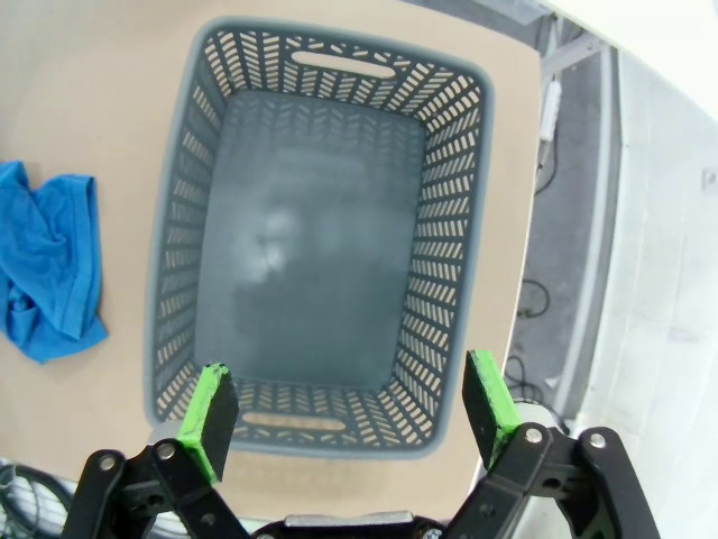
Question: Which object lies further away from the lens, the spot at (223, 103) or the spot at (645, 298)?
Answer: The spot at (645, 298)

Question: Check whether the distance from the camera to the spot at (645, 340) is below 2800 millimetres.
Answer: Yes

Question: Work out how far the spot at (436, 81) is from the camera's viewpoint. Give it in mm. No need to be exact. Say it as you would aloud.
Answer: Three hundred twenty-one millimetres

